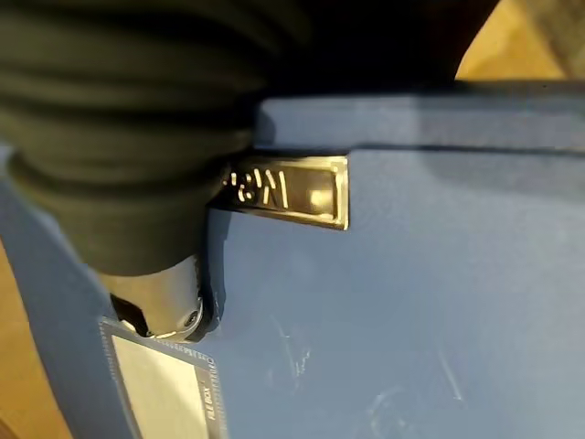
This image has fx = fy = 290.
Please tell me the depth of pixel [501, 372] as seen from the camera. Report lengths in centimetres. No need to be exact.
7 centimetres
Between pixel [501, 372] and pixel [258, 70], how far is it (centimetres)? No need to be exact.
10 centimetres
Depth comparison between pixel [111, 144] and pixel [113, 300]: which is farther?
Pixel [113, 300]
